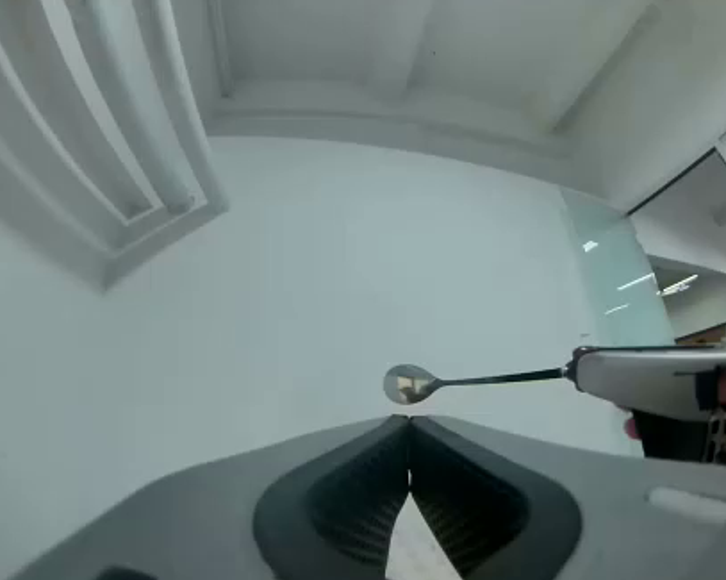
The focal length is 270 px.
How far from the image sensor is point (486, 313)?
3.712ft

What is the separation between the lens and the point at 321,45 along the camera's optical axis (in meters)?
1.512

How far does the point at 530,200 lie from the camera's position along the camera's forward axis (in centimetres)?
144.0

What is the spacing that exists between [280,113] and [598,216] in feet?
7.828

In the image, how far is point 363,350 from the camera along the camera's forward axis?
1024 mm

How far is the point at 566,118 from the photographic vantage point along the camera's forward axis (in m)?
1.876

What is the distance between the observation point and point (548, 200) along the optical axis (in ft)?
4.817

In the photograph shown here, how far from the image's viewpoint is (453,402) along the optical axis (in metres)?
0.977

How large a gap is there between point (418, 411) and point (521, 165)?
1980 mm

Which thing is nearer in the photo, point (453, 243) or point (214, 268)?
point (214, 268)

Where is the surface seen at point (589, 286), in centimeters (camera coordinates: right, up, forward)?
(133.6, 2.0, 126.1)

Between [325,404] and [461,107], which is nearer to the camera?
[325,404]

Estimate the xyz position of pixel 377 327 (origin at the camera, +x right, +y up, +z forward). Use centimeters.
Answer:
(5.5, -14.9, 106.1)

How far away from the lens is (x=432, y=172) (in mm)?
1401

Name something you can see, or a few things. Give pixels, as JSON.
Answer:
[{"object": "spoon", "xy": [411, 382]}]

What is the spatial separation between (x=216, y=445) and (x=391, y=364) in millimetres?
709

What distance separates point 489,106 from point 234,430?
9.394ft

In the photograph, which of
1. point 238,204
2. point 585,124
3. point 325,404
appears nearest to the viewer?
point 325,404
